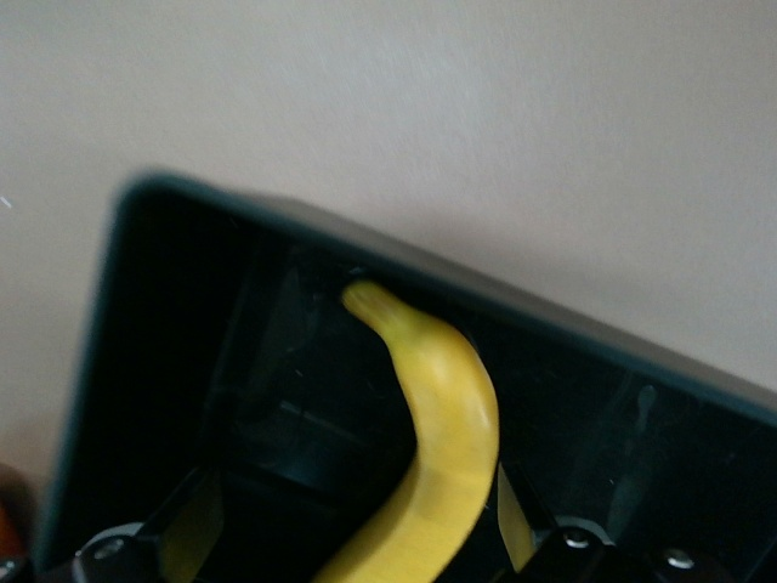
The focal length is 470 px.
If the two vertical halves of the frame changed places, would the part of the box at pixel 570,334 be found to the right of the centre line?

No

Which half of the frame is the worse place to drop a tool that must not touch the part of the box at pixel 570,334, right or left?

Right

